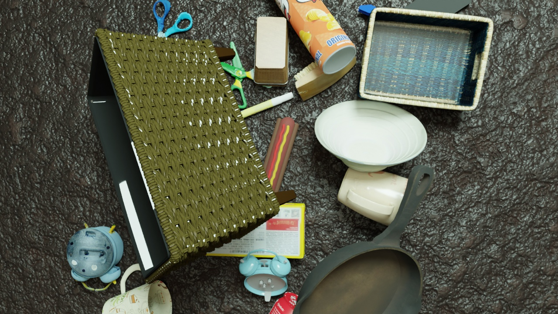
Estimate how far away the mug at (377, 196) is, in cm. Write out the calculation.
Opposite edges: (342, 180), (400, 203)
True size across the line of sight ≈ 10.1 cm
Size in pixels = √((400 − 342)² + (203 − 180)²) = 62 px
Focal length ≈ 400 px
Distance = focal length × true size ÷ size in pixels = 400 × 10.1 ÷ 62 = 65.2 cm
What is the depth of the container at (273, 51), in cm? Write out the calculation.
Opposite edges: (271, 16), (271, 85)
True size across the line of sight ≈ 11.8 cm
Size in pixels = 85 − 16 = 69 px
Distance = focal length × true size ÷ size in pixels = 400 × 11.8 ÷ 69 = 68.4 cm
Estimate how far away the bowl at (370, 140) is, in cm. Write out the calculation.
Opposite edges: (315, 134), (427, 135)
True size across the line of sight ≈ 18.4 cm
Size in pixels = √((427 − 315)² + (135 − 134)²) = 112 px
Distance = focal length × true size ÷ size in pixels = 400 × 18.4 ÷ 112 = 65.7 cm
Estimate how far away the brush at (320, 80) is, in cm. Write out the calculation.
Opposite edges: (299, 95), (355, 57)
True size across the line of sight ≈ 11.7 cm
Size in pixels = √((355 − 299)² + (95 − 57)²) = 68 px
Distance = focal length × true size ÷ size in pixels = 400 × 11.7 ÷ 68 = 68.8 cm
